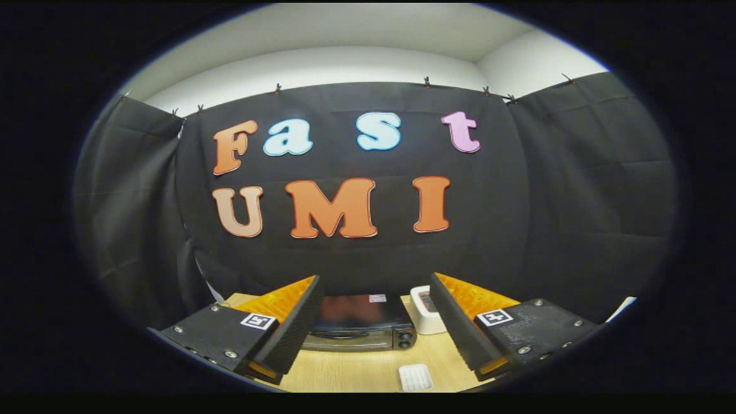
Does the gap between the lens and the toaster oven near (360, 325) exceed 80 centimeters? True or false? False.
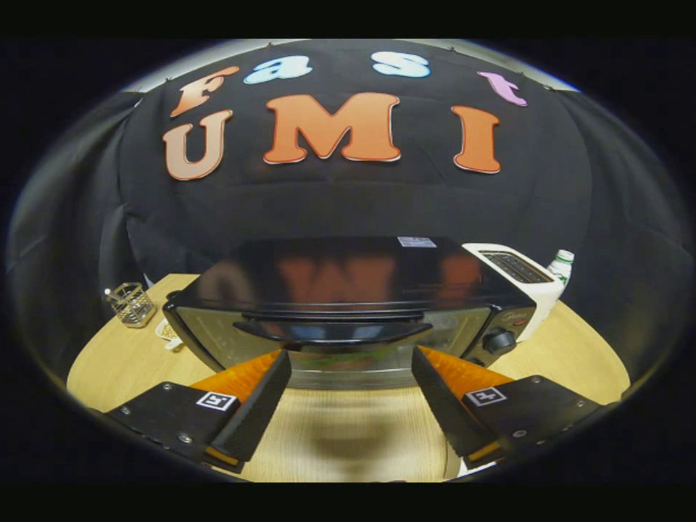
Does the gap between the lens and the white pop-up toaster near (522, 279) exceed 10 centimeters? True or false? True.
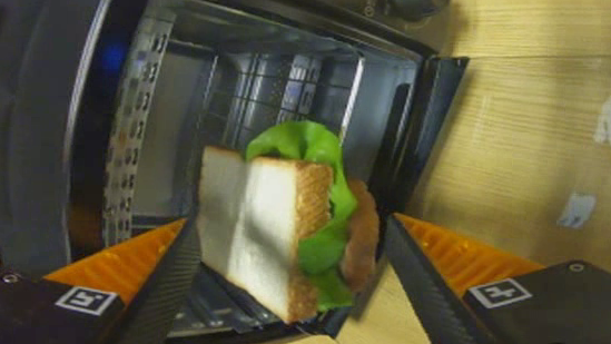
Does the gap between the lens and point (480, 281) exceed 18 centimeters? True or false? False.
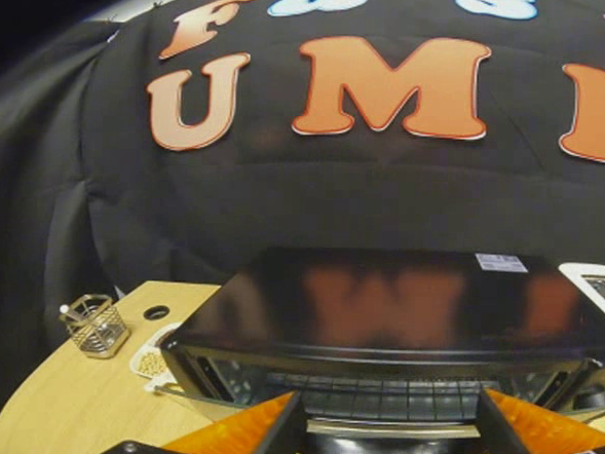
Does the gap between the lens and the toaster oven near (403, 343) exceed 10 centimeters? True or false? True.
